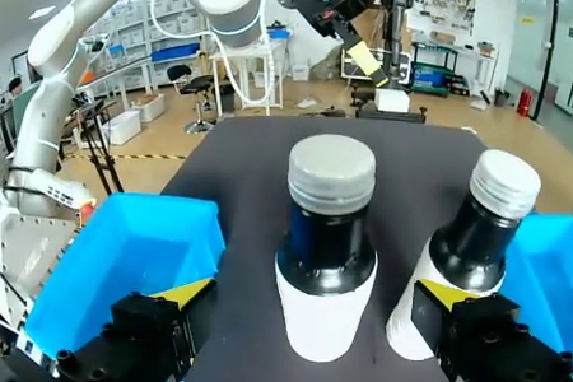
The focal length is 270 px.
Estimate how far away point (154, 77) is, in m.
3.57
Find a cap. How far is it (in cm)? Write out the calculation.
Pixel: (332, 168)
Opposite edges: (288, 175), (374, 175)
Apparent size = 374 - 288 = 86 px
True size: about 3.7 cm
Distance from the camera = focal length * true size / apparent size = 270 * 3.7 / 86 = 11.6 cm
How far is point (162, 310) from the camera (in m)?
0.06
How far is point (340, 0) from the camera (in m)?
0.31
